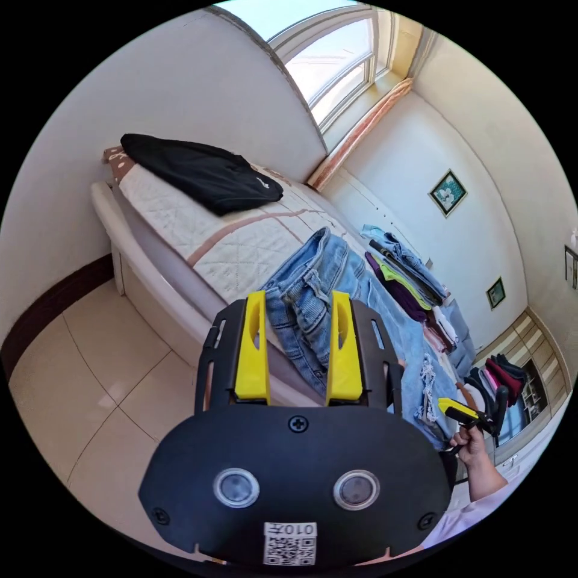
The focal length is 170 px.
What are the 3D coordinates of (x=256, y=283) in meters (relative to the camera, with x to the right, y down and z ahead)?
(-0.051, -0.016, 0.240)

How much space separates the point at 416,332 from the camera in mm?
381

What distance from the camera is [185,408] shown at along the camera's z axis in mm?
552

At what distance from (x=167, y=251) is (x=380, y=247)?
0.87 metres

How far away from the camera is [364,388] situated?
62mm

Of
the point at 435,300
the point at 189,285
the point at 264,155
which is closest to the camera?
the point at 189,285

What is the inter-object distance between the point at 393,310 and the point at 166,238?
0.48 m

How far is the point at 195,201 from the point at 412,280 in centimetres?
89.4

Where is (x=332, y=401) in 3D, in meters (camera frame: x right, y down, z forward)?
(0.017, 0.045, 0.062)

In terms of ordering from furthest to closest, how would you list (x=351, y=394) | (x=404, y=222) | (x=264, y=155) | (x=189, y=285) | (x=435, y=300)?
(x=404, y=222), (x=264, y=155), (x=435, y=300), (x=189, y=285), (x=351, y=394)

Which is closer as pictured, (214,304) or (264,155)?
(214,304)

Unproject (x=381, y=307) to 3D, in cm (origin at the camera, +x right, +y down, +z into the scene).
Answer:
(18.2, 2.7, 31.5)

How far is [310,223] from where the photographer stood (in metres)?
0.59

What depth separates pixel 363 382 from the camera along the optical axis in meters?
0.06

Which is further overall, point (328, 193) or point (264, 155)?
point (328, 193)

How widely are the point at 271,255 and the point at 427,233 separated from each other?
302.0 centimetres

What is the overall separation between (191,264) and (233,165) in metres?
0.41

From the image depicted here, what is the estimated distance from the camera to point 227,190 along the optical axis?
27.4 cm

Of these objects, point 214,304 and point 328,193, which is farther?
point 328,193

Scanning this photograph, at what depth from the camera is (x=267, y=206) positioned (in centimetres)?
39.4

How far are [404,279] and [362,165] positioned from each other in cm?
230.8

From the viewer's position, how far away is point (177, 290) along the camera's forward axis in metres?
0.23

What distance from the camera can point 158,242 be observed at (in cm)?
20.5
